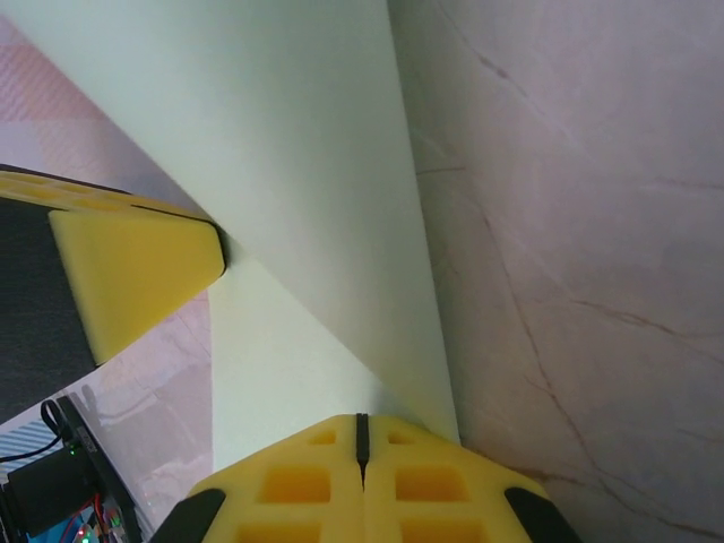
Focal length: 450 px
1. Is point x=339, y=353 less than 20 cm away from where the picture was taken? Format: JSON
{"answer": true}
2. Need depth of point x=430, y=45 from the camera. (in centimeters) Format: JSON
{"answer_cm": 6.3}
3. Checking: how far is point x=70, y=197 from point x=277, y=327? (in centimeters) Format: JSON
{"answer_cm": 5.8}
